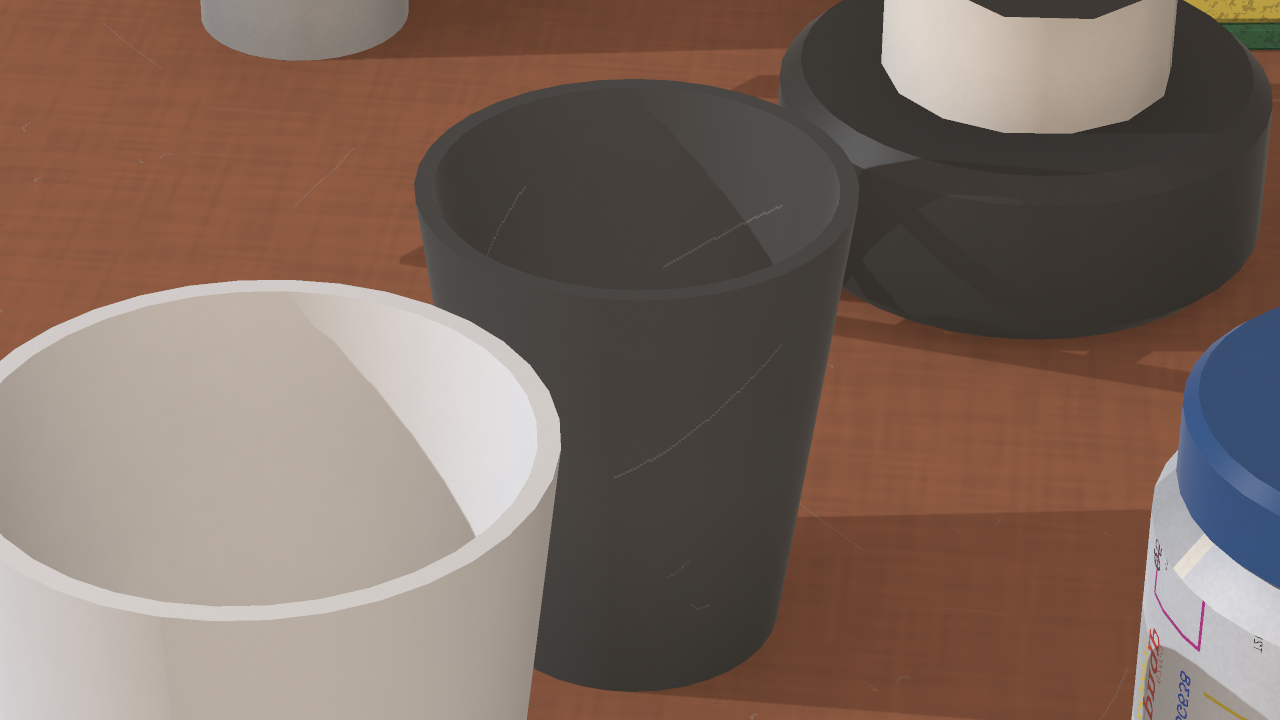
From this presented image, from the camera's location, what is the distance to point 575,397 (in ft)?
1.97

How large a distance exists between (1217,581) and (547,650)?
0.464 ft

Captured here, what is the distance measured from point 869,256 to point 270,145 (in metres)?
0.13

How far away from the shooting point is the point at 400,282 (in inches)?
29.42

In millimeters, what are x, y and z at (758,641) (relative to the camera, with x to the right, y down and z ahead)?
(20, 46, 648)

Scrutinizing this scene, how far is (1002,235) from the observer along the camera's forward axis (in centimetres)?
71.6

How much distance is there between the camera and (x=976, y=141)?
724 mm

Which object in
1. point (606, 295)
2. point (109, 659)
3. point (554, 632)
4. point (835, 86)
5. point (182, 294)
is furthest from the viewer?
point (835, 86)

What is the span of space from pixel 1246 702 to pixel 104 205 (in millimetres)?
312

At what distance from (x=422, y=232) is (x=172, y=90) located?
21.1cm

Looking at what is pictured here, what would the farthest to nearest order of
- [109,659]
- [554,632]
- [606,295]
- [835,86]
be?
[835,86] > [554,632] > [606,295] > [109,659]

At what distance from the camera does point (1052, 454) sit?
699 millimetres

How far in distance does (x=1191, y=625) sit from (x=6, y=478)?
162 millimetres

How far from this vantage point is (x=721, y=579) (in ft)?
2.06

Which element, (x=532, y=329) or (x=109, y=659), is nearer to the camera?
(x=109, y=659)

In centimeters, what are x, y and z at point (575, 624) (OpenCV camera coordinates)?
(-1.0, 4.3, 63.2)

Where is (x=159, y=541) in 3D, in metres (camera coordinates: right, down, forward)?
(-0.066, 0.025, 0.543)

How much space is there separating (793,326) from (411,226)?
176 mm

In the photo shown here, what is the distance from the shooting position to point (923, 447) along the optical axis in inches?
27.60

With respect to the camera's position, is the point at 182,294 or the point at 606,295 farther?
the point at 606,295

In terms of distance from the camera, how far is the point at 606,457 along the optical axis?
0.61m

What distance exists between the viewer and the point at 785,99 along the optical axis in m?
0.74
